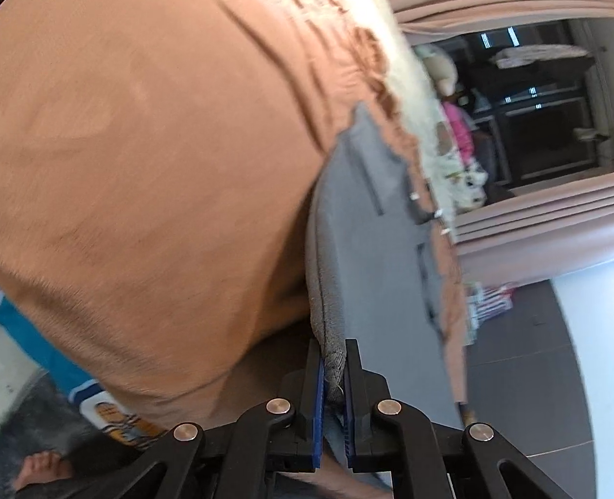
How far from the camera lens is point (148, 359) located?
4.59 inches

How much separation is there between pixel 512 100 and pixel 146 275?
9.332ft

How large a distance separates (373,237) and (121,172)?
336 millimetres

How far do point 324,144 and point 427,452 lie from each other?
1.120 ft

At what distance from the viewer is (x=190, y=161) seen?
0.163m

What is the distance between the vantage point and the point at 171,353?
12.7 cm

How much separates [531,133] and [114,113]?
2.976m

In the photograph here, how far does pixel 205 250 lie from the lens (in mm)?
161

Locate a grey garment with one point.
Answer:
(368, 243)

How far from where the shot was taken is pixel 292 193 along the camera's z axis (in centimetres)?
25.2

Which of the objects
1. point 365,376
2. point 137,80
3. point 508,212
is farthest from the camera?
point 508,212

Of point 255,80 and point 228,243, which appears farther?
point 255,80

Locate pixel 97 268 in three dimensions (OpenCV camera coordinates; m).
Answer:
(-0.089, 0.006, 0.105)

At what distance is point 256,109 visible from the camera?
0.782ft

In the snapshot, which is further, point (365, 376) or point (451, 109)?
point (451, 109)

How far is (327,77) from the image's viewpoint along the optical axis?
0.460m

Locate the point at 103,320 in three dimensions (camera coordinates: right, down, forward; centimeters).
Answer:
(-8.6, 2.8, 10.2)

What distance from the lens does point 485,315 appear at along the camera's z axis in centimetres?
182.2
